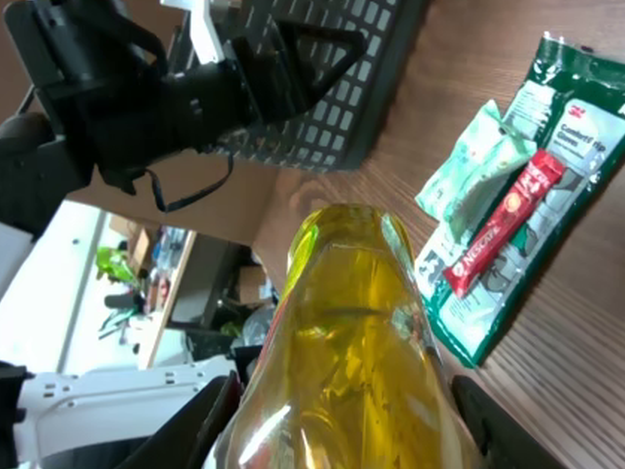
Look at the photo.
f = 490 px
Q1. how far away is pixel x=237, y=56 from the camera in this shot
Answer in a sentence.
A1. Its depth is about 338 mm.

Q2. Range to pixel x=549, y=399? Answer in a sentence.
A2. Its depth is about 373 mm.

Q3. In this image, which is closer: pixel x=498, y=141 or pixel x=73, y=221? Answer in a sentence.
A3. The nearer one is pixel x=498, y=141.

